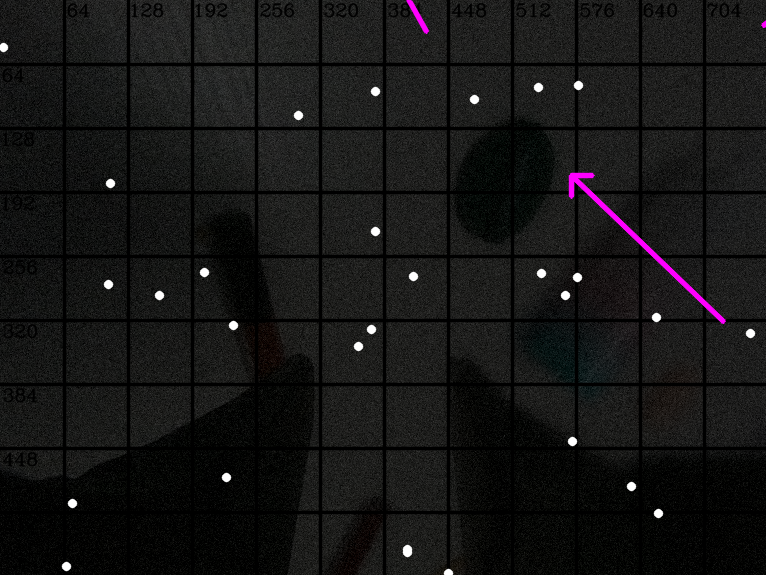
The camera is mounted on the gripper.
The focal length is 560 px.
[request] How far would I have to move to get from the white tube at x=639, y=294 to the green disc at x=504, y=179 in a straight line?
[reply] 101 mm.
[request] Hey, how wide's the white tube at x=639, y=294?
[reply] 43 mm.
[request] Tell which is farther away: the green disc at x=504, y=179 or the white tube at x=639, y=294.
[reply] The white tube.
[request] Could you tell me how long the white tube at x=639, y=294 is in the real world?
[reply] 155 mm.
